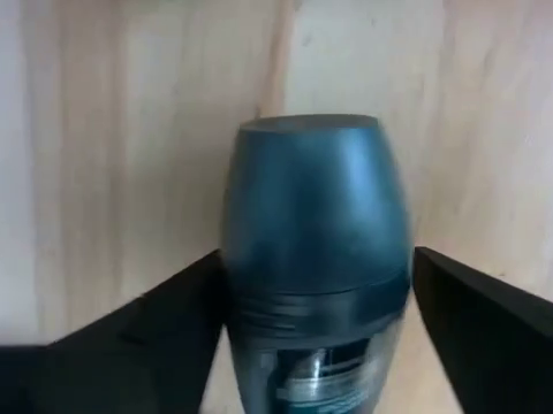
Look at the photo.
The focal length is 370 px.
the dark grey oval tube @ (318, 207) distance from viewpoint	8.3 cm
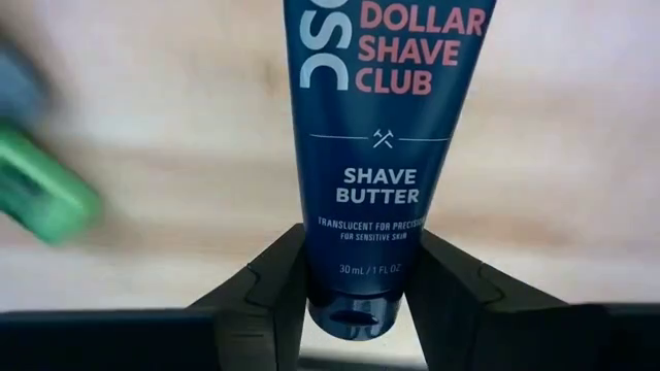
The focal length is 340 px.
the dark blue shave-butter tube @ (387, 155) distance from viewpoint	6.7 cm
